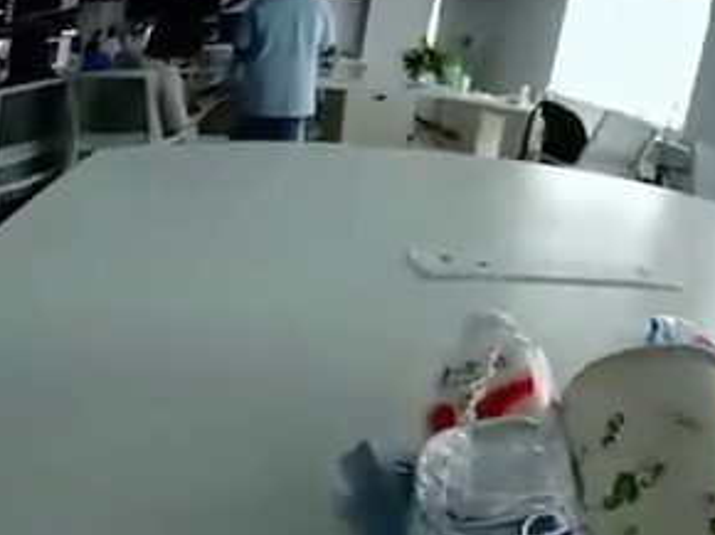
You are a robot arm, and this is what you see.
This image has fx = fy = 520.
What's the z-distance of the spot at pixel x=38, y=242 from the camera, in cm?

Approx. 45.0 centimetres

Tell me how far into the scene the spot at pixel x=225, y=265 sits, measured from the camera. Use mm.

Approx. 414 millimetres

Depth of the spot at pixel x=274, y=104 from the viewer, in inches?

Approx. 97.7 inches

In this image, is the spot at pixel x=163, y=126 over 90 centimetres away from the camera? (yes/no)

Yes

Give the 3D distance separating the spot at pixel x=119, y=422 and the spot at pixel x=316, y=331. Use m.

Approx. 0.137 metres

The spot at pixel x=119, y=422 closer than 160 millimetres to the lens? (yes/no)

No

